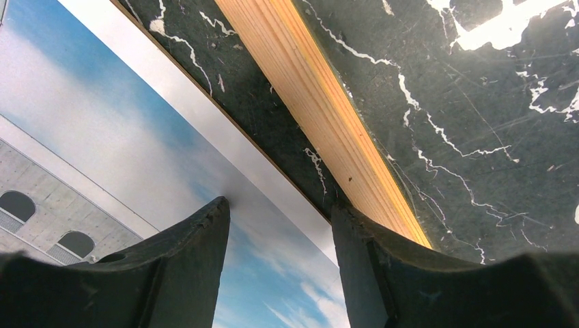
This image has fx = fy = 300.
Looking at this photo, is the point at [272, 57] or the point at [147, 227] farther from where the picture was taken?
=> point at [147, 227]
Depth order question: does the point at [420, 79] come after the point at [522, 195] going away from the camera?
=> no
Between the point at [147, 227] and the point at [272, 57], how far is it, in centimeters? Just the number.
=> 11.2
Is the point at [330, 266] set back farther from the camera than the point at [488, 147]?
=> yes
